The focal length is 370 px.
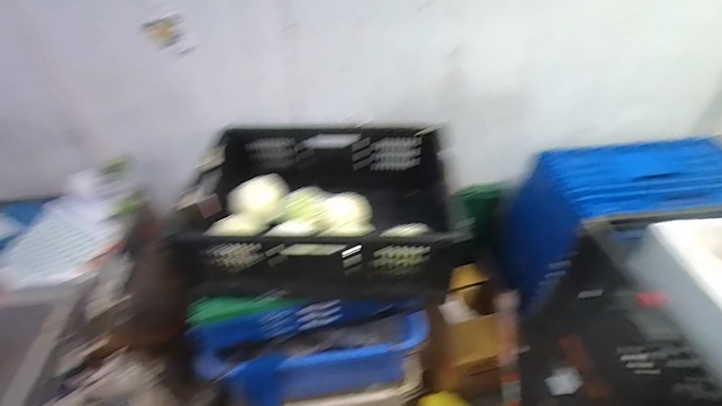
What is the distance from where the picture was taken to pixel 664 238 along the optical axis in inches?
28.93

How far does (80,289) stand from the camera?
2.611 feet

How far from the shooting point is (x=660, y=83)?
122.5 cm

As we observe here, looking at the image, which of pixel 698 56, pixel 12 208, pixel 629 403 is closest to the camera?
pixel 629 403

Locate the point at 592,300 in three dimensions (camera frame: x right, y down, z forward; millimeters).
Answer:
(490, 207, 793)

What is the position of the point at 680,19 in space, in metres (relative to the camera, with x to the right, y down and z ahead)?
(0.938, -0.538, 1.098)

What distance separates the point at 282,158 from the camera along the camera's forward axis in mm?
1103

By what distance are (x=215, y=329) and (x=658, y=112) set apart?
1.560 metres

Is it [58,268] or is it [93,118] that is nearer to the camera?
[58,268]

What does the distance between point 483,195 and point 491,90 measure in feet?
1.149

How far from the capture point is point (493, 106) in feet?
4.097

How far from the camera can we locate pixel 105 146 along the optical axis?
112.8 cm

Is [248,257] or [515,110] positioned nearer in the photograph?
[248,257]

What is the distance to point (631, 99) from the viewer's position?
126.1 centimetres

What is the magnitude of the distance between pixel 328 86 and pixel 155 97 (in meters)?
0.479

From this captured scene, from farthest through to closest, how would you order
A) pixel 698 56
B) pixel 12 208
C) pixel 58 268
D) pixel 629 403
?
1. pixel 698 56
2. pixel 12 208
3. pixel 58 268
4. pixel 629 403

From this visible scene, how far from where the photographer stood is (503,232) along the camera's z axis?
4.430 feet

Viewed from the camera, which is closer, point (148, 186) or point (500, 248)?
point (148, 186)

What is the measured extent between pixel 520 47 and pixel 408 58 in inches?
13.88

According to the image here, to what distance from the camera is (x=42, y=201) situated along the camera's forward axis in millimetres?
1014

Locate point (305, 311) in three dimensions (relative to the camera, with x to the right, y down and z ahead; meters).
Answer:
(-0.140, 0.274, 0.947)

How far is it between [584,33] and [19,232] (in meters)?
1.632

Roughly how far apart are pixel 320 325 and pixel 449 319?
458mm
